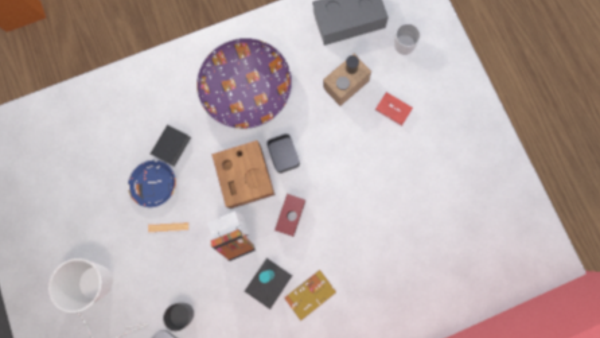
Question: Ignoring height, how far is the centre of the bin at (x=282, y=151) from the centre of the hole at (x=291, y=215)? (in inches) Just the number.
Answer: 5

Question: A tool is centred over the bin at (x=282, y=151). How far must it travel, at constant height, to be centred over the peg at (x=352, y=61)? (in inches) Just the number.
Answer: 8

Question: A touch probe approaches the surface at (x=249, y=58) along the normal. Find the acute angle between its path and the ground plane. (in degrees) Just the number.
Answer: 55

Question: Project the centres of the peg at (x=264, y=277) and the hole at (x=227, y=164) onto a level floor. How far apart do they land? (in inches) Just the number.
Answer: 9

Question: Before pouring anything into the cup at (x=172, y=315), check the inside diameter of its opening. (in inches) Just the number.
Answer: 2

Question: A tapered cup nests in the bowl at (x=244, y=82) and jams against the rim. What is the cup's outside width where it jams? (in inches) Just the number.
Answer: 7

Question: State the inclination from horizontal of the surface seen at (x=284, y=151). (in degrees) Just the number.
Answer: 0

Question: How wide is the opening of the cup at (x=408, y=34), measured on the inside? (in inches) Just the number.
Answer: 2

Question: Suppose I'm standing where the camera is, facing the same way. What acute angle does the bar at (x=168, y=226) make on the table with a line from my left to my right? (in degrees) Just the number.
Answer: 2

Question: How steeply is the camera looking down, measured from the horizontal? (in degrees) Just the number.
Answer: 80

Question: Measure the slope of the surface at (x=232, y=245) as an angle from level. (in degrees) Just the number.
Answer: 73

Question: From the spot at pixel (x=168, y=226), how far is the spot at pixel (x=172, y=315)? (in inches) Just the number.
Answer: 6

